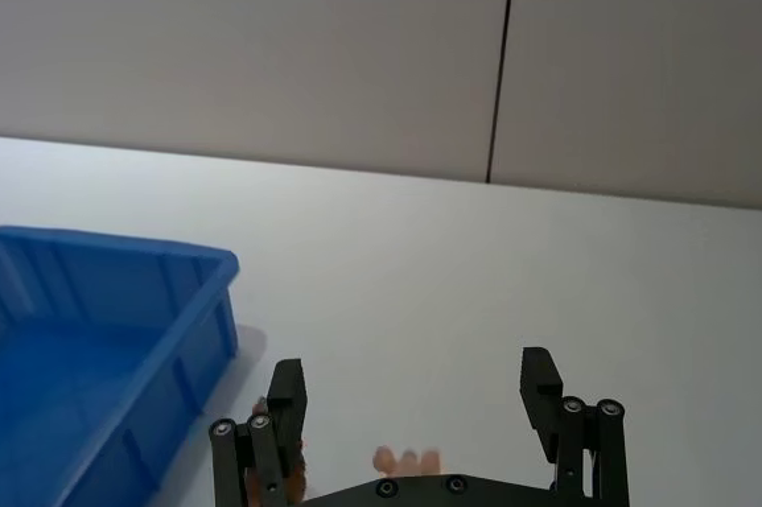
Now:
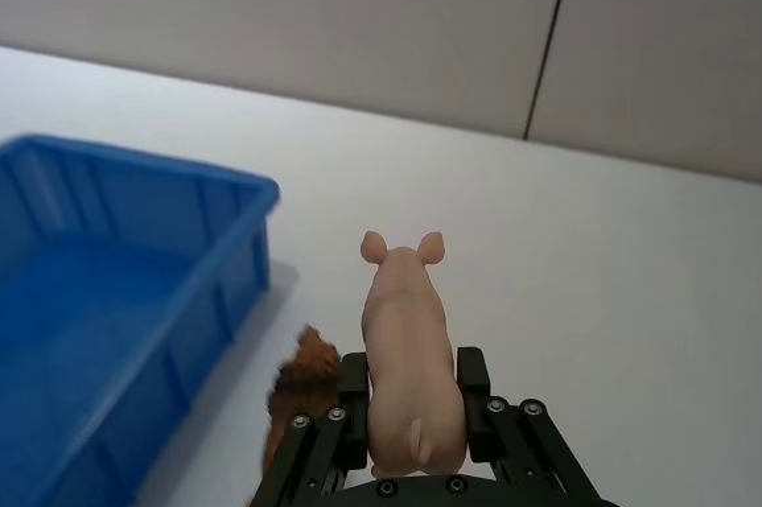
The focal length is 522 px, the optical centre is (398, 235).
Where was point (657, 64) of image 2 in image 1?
[598, 101]
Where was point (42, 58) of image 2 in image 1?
[16, 145]
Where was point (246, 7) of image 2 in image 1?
[207, 82]
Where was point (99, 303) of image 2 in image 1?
[70, 385]
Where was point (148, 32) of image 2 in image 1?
[116, 112]
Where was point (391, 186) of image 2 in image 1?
[356, 241]
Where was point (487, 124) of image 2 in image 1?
[448, 171]
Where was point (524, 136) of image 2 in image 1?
[487, 180]
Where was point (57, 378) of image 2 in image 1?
[26, 467]
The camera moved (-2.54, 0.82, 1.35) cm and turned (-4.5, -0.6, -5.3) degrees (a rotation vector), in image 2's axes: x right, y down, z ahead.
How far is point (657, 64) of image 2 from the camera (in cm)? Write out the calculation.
Match in image 1: (598, 101)
Lens distortion: small
Corrected for the turn = (598, 101) rotated by (4.5, 0.6, 5.3) degrees = (623, 76)
Disparity in x = 623 − 657 = -34 px
Pixels from centre = 623 − 398 = 225 px
Depth = (focal length × move right − pixels from centre × move ahead) / disparity = (522 × (-2.54) − 225 × 1.35) / (-34) = (-1325.88 − 303.75) / (-34) = -1629.63 / (-34) = 47.9 cm
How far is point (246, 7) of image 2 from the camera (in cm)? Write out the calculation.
Match in image 1: (207, 82)
Lens distortion: small
Corrected for the turn = (207, 82) rotated by (4.5, 0.6, 5.3) degrees = (225, 20)
Disparity in x = 225 − 246 = -21 px
Pixels from centre = 225 − 398 = -173 px
Depth = (focal length × move right − pixels from centre × move ahead) / disparity = (522 × (-2.54) − (-173) × 1.35) / (-21) = (-1325.88 − (-233.55)) / (-21) = -1092.33 / (-21) = 52.0 cm
